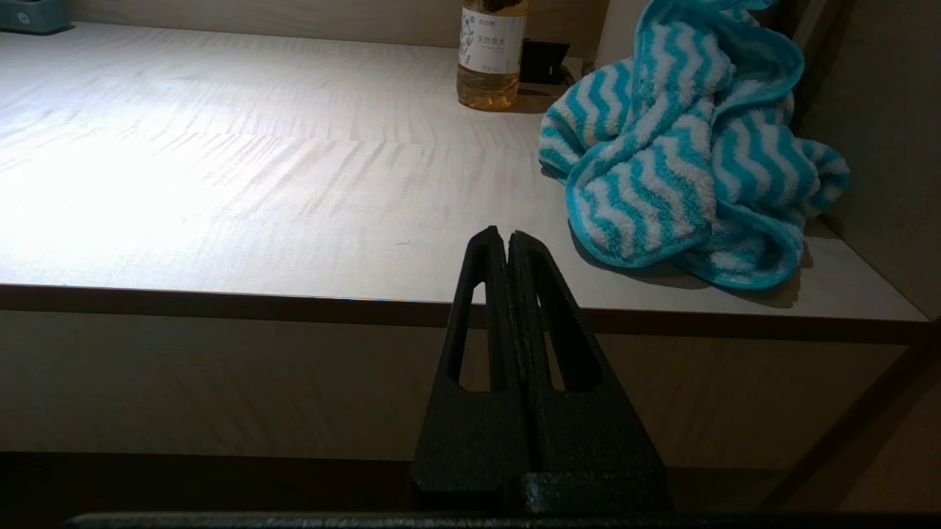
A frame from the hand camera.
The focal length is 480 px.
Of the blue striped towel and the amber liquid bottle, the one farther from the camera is the amber liquid bottle.
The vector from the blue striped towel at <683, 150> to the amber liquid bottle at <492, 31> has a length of 10.0 inches.
